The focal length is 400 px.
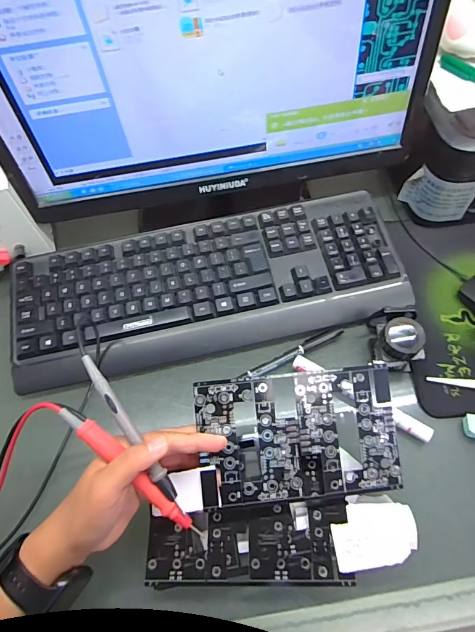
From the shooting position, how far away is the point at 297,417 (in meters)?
0.33

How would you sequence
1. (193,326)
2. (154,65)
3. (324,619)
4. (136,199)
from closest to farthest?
(324,619) → (154,65) → (193,326) → (136,199)

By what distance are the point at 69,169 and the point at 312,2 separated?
27.6 cm

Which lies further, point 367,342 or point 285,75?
point 367,342

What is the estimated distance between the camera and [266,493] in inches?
12.69

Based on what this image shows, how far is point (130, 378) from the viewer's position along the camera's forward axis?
425 millimetres

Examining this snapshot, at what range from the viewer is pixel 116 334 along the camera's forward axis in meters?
0.41

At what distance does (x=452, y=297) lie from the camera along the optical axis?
1.462 ft

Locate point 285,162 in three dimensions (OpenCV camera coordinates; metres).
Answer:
(0.054, -0.172, 0.444)

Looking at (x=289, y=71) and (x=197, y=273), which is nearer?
(x=289, y=71)

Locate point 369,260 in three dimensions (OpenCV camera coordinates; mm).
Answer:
(147, -61, 441)

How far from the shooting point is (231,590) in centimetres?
33.2

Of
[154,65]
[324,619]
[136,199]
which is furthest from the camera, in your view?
[136,199]

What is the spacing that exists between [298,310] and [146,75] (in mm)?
267

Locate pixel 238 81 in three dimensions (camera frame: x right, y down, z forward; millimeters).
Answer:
(1, -221, 373)

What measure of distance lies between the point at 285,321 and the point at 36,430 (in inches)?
10.66

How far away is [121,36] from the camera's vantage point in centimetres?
33.1

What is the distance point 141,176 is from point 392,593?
0.46 meters

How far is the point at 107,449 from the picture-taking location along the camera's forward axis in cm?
29.5

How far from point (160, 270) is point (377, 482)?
11.80 inches

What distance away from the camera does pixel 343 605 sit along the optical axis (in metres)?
0.32

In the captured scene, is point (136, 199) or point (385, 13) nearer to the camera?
point (385, 13)

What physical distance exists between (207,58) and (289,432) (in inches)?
13.22
